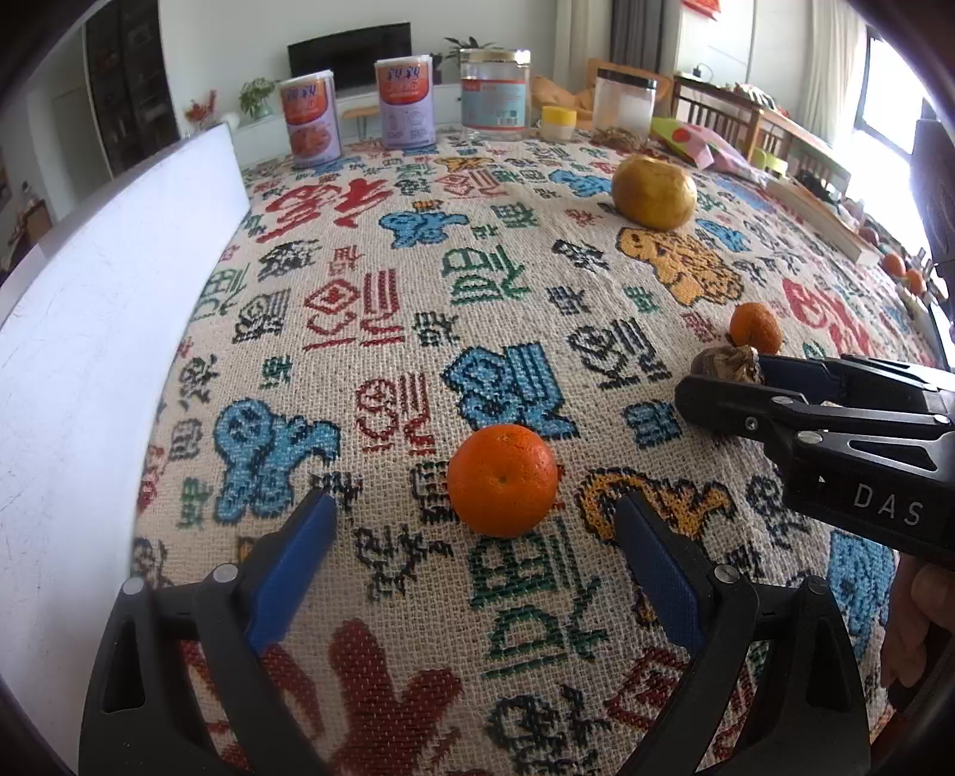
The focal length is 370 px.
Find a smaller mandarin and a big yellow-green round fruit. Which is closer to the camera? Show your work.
Smaller mandarin: pixel (502, 473), depth ≈ 9.7 cm
Big yellow-green round fruit: pixel (651, 192), depth ≈ 20.7 cm
Depths: 9.7 < 20.7
Closer: smaller mandarin
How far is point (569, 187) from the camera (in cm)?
27.8
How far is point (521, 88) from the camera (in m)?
0.322
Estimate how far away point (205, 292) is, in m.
0.197
